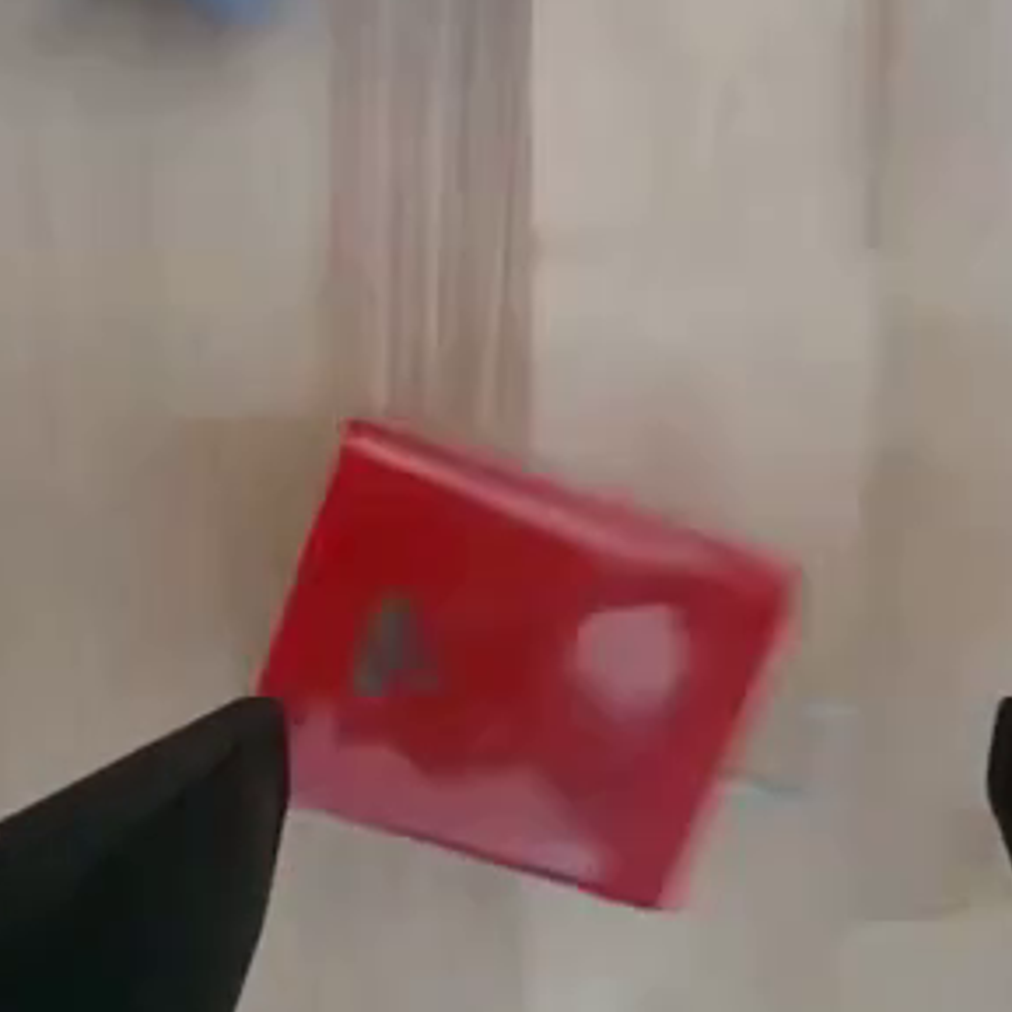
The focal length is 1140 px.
Q: To pick up the red charger block at (x=527, y=635), how wide is it across? (Unit: cm) Number only.
A: 5.5
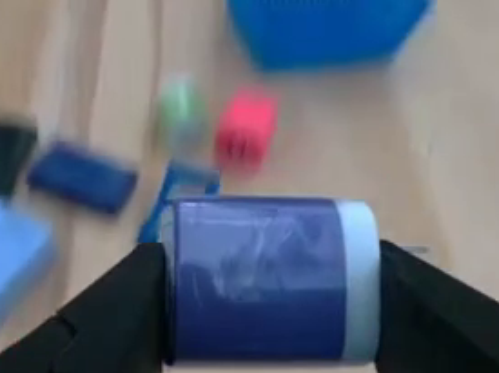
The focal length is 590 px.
Q: To pick up the purple-blue cylinder at (x=271, y=254), how wide is it across? (Unit: cm) Number only.
A: 3.3
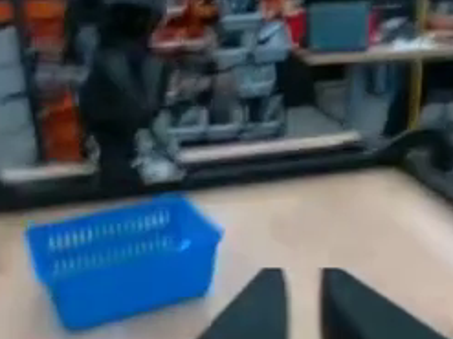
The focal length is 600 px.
Q: To pick up the blue basket at (x=120, y=275), how wide is it across? (Unit: cm) Number only.
A: 14.3
